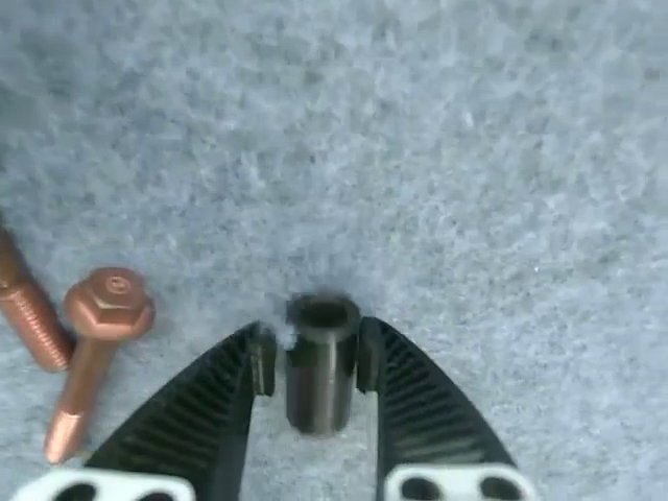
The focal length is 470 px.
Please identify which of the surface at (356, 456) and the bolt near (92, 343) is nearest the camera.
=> The bolt near (92, 343).
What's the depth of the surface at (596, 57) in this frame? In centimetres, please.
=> About 9.6cm.
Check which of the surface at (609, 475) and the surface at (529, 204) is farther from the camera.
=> The surface at (609, 475).
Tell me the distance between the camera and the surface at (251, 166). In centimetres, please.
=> About 10.7cm.
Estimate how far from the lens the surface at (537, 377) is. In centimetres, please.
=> About 13.6cm.
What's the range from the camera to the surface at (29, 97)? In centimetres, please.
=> About 10.0cm.
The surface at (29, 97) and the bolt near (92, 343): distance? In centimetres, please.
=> About 6.0cm.
